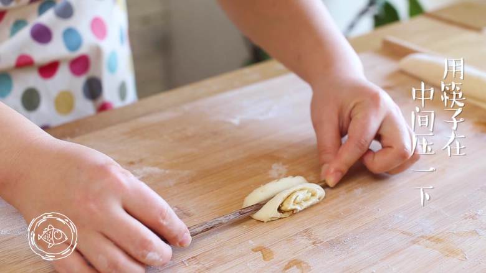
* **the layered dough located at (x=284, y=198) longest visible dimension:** 7.5 cm
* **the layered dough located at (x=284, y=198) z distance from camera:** 75.6 cm
